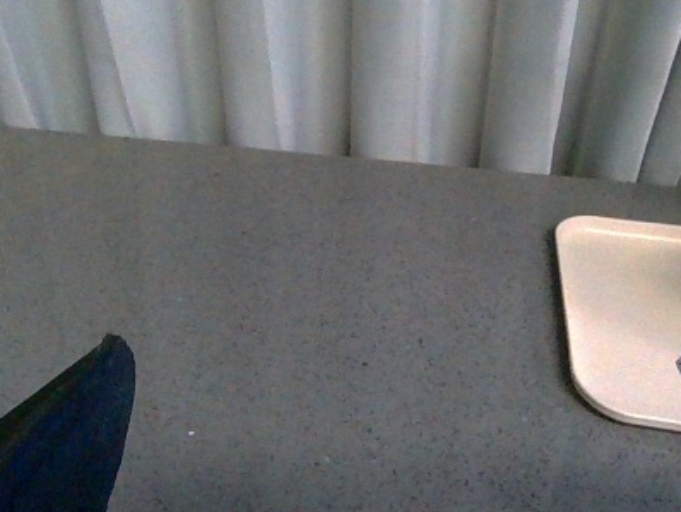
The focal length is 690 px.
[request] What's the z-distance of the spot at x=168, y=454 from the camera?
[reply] It's roughly 39.2 centimetres from the lens.
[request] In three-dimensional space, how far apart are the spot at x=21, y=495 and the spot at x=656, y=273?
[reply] I'd say 55.3 centimetres.
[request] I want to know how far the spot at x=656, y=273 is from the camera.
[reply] The camera is 54.6 centimetres from the spot at x=656, y=273.
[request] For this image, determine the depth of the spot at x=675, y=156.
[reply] Depth: 66.2 centimetres.
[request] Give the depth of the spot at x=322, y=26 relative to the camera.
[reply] Roughly 66.3 centimetres.
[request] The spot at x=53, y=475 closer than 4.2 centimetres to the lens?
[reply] No
